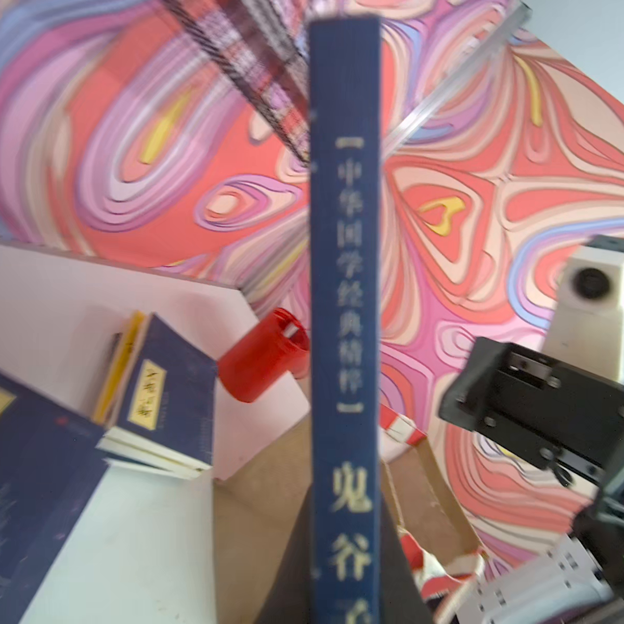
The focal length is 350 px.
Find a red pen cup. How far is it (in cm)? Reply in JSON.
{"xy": [271, 349], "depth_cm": 62.9}
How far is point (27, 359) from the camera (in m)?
0.401
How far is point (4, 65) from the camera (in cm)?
37.7
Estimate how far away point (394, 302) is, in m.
0.876
